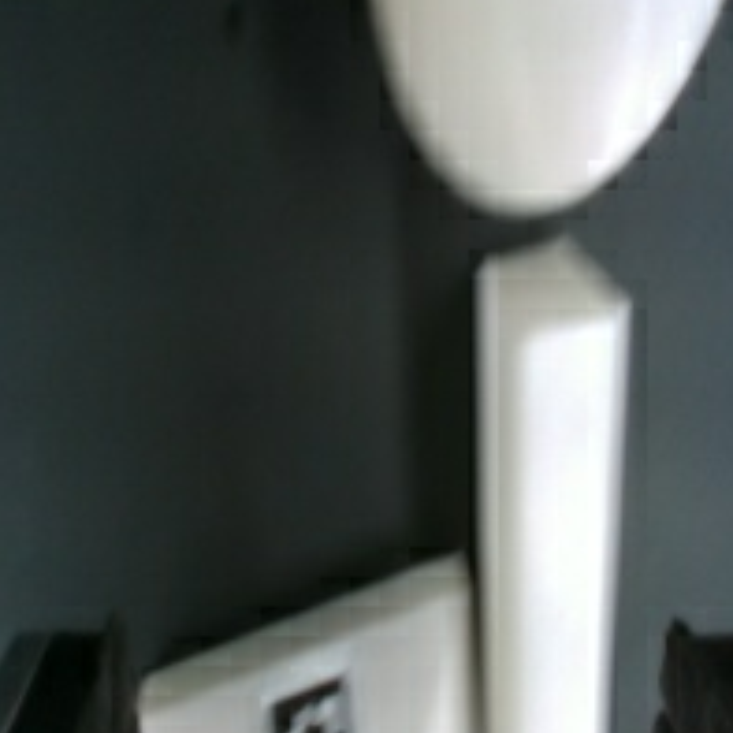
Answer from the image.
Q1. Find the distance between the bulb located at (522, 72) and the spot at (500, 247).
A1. 52 mm.

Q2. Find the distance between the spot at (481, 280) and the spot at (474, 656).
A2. 56 mm.

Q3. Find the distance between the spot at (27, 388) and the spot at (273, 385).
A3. 57 mm.

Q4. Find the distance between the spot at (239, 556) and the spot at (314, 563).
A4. 20 mm.

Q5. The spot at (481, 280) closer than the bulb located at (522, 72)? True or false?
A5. False.

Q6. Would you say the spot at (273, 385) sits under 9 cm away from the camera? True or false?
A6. False.

